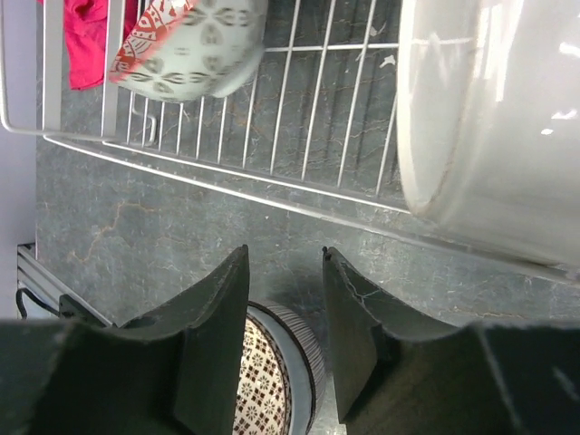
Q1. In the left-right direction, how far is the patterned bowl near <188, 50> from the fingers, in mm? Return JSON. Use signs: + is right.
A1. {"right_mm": -49}

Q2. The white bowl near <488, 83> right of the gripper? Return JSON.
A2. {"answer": true}

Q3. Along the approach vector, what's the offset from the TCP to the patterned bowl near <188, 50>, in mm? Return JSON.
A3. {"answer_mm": 95}

